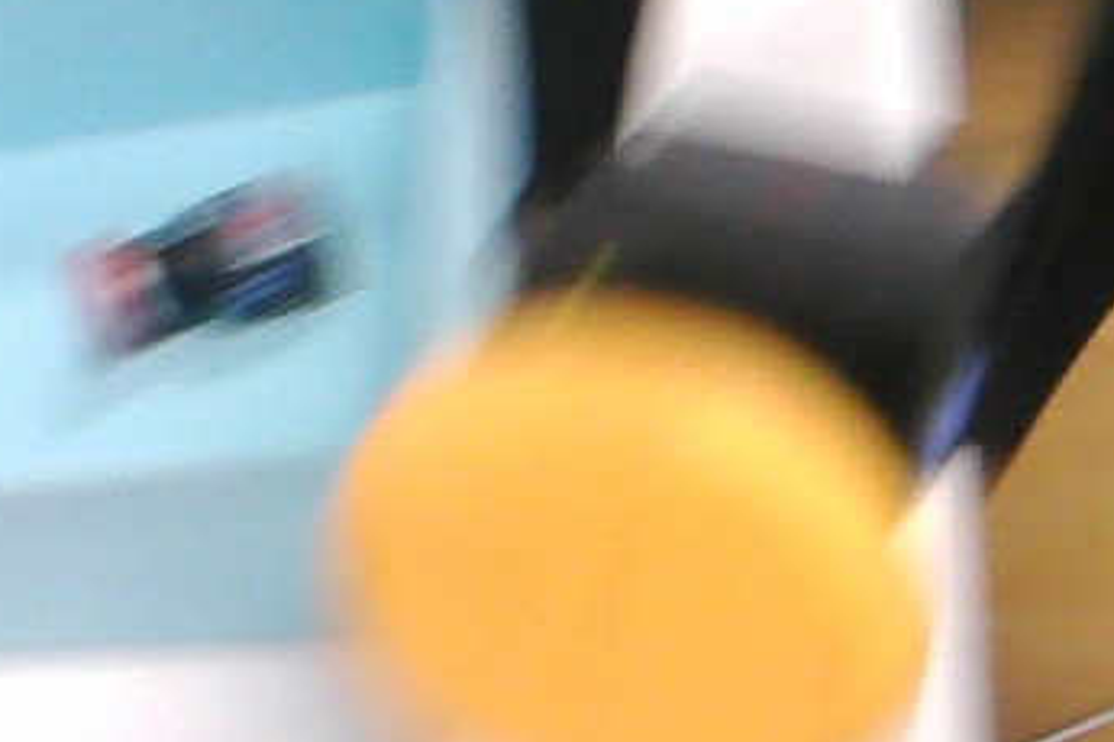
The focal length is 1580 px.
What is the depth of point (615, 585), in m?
0.095
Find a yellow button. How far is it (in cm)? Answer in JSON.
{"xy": [628, 559], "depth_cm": 9.4}
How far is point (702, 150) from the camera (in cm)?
12.6
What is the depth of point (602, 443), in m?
0.091
